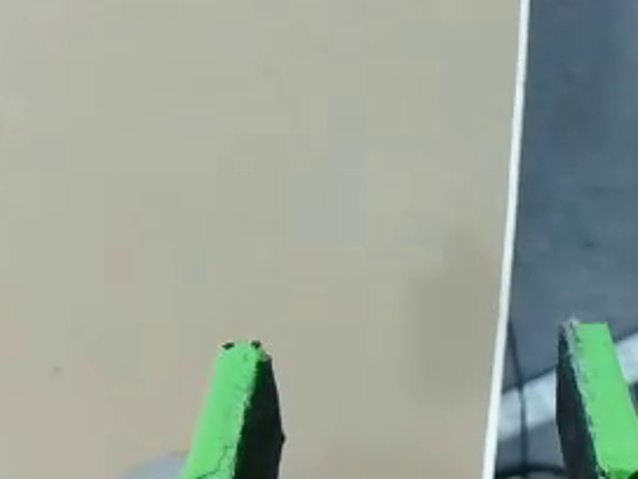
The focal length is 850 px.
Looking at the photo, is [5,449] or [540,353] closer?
[5,449]

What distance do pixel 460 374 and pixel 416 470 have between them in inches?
1.73

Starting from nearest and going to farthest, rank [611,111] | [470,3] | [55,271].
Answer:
1. [470,3]
2. [55,271]
3. [611,111]

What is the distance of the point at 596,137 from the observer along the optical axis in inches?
44.82

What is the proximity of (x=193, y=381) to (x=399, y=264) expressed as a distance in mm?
99

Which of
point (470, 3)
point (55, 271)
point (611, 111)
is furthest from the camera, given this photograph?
point (611, 111)

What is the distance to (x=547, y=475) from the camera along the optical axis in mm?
1091

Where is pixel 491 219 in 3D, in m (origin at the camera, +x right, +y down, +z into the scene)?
(0.065, -0.007, 0.316)

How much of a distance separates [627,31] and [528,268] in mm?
365

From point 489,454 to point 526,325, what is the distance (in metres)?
0.88

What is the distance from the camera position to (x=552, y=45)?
3.744ft

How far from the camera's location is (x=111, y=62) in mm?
343

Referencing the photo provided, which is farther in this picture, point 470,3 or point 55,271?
point 55,271

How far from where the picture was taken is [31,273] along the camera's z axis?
359 millimetres

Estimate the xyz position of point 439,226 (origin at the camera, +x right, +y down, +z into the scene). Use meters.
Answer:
(0.046, -0.005, 0.321)

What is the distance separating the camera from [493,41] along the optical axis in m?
0.31

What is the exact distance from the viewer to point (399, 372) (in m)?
0.33

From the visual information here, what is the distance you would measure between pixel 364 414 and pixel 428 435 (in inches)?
1.04

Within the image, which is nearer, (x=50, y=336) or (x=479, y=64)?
(x=479, y=64)

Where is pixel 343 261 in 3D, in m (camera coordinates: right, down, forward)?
(0.009, 0.009, 0.329)

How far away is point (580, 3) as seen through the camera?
3.698 feet

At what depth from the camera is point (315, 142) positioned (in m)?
0.33

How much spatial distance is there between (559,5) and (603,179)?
0.834ft
